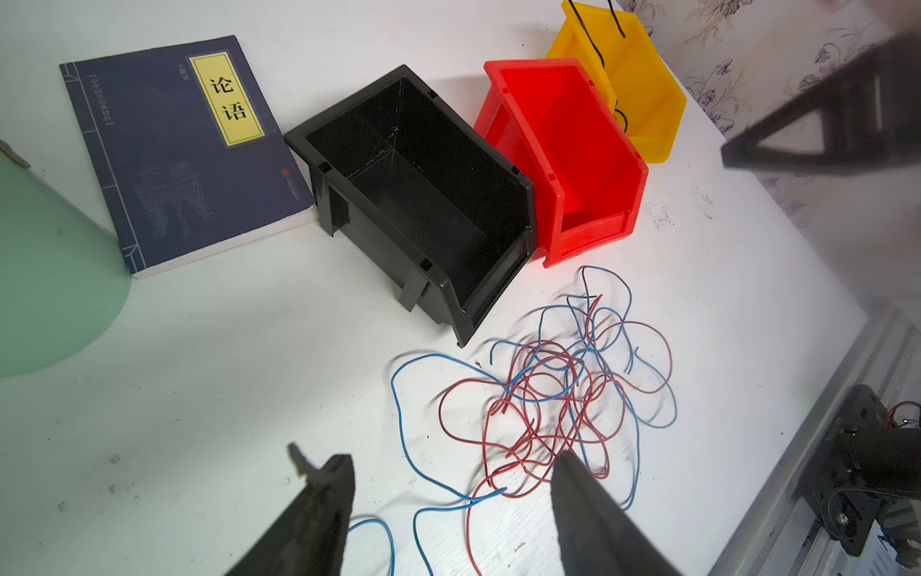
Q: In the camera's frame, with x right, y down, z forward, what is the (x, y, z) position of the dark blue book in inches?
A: (-7.7, -2.8, 9.8)
